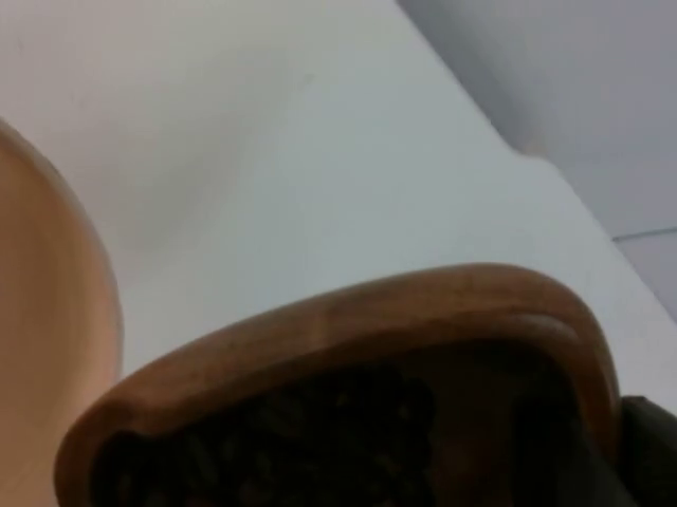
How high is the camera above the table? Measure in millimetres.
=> It's 353 millimeters up.
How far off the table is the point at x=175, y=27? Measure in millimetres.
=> Its height is 0 millimeters.
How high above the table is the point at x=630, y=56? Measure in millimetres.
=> It's 114 millimeters up.
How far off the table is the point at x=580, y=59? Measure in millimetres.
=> Its height is 81 millimeters.
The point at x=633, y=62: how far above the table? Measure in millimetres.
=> Its height is 113 millimeters.
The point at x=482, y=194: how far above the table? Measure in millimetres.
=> It's 0 millimeters up.
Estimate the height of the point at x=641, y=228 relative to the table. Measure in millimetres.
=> Its height is 33 millimeters.
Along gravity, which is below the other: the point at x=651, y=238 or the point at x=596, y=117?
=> It's the point at x=651, y=238.
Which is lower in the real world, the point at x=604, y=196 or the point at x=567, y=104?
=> The point at x=604, y=196 is lower.
